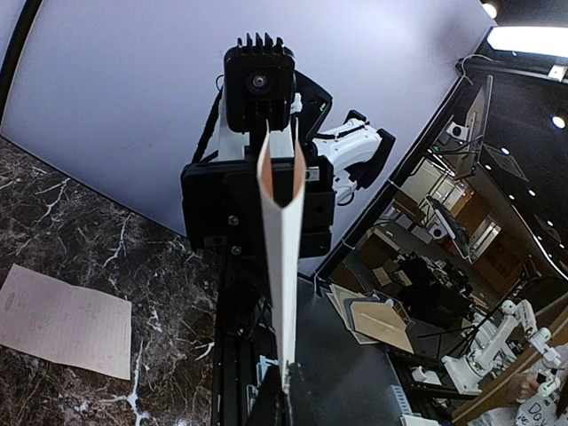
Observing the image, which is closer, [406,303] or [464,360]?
[464,360]

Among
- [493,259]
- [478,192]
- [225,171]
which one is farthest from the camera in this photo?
[478,192]

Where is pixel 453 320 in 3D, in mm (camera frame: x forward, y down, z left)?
(3336, 1381, -2290)

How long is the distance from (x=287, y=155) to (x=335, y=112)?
51.4 centimetres

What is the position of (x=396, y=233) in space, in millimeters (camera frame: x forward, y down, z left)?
(3965, 269, -1643)

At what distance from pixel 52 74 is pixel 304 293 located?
2.785 feet

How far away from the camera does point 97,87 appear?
0.573 metres

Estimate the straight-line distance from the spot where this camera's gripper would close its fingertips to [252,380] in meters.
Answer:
0.423

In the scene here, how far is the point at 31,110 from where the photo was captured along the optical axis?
1.858ft

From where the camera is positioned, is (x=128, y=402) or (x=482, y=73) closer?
(x=128, y=402)

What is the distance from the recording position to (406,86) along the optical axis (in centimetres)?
63.6

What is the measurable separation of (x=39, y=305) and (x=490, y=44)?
922mm

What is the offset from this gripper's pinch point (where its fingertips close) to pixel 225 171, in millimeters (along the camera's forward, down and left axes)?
(87, -79, 33)

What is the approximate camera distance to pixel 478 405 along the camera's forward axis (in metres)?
1.569

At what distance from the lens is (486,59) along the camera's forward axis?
0.508 meters

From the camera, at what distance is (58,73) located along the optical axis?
0.540 m

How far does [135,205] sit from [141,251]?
0.198 meters

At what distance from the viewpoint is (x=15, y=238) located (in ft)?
1.216

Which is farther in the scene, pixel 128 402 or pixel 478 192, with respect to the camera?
pixel 478 192

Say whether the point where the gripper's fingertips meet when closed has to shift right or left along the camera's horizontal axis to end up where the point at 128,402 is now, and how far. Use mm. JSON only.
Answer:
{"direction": "left", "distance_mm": 41}

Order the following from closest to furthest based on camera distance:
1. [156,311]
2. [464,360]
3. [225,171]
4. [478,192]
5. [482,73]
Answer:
[225,171] → [156,311] → [482,73] → [464,360] → [478,192]

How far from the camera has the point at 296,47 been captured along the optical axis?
0.584 metres

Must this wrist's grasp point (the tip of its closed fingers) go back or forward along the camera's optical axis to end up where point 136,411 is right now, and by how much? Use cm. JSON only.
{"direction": "back", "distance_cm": 3.1}

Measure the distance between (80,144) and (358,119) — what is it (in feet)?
2.068

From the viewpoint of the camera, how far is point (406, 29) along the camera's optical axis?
22.54 inches

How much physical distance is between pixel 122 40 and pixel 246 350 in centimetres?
68.4

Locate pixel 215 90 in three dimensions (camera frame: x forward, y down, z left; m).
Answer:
(0.612, -0.265, 0.132)
